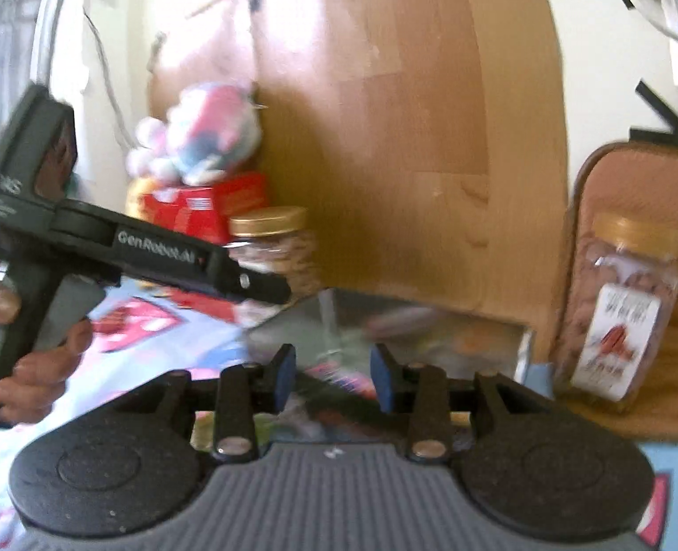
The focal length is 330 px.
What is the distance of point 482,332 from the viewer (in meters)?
0.236

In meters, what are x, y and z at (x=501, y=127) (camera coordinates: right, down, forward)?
(0.167, -0.150, 0.284)

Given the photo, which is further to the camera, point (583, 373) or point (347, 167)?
point (347, 167)

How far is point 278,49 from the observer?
378mm

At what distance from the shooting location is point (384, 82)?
328mm

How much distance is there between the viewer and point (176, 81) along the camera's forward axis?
51.0cm

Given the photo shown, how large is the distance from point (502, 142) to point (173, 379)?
343 mm

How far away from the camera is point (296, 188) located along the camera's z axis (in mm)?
460

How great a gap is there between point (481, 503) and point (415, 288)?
0.385 metres

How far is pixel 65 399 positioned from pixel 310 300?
32.6 centimetres

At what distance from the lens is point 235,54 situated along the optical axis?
417 millimetres

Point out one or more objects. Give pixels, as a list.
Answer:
- tin (385, 339)

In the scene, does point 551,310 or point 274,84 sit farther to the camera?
point 274,84

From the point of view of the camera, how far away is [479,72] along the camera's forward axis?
26.9 cm

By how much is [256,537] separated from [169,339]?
427 mm

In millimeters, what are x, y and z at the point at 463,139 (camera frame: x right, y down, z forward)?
(133, -144, 312)

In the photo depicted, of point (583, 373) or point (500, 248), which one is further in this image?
point (500, 248)

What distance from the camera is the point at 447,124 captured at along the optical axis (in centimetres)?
31.4
